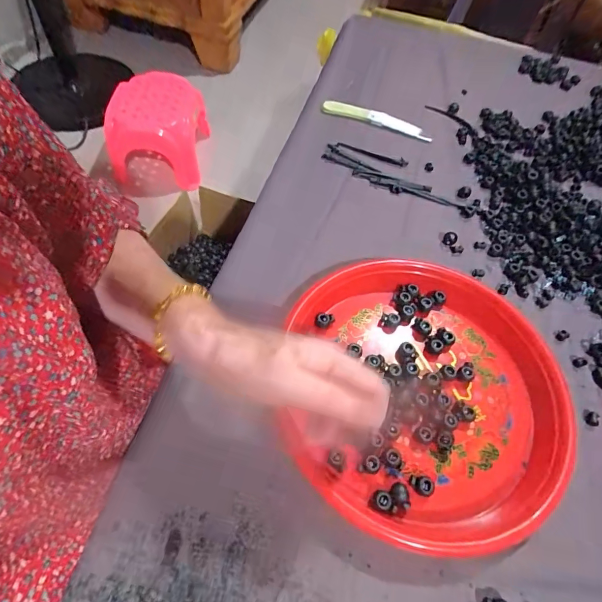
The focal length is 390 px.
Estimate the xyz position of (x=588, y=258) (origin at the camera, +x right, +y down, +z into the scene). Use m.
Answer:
(0.338, -0.049, 0.461)

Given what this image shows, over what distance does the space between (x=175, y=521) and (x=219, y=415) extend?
81 mm

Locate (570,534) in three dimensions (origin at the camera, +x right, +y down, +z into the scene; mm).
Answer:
(212, 184, 309)

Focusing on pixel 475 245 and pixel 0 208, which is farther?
pixel 475 245

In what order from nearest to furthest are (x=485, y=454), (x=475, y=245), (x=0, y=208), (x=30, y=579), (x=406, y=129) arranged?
(x=0, y=208) < (x=30, y=579) < (x=485, y=454) < (x=475, y=245) < (x=406, y=129)

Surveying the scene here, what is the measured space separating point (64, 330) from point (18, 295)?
0.032 metres

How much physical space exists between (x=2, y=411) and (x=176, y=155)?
1046 mm

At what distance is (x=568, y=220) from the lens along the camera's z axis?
0.485 metres

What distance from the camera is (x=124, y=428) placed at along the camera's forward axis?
0.951ft

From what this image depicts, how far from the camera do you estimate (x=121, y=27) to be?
5.349ft

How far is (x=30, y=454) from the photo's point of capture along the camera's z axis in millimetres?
222

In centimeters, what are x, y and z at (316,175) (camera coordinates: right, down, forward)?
(2.1, -16.9, 52.8)

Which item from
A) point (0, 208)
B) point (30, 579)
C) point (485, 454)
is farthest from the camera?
point (485, 454)

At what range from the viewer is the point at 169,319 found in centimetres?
26.9

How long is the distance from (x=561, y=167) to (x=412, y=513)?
20.66 inches

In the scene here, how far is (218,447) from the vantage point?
32.0 cm

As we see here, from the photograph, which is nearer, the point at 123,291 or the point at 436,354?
the point at 123,291

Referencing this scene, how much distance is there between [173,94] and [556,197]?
104.0cm

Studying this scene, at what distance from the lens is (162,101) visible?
3.675 feet

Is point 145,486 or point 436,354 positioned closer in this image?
point 145,486

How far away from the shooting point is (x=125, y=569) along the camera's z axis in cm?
27.2

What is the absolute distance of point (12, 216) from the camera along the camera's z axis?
0.705 feet

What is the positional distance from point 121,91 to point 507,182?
1102mm
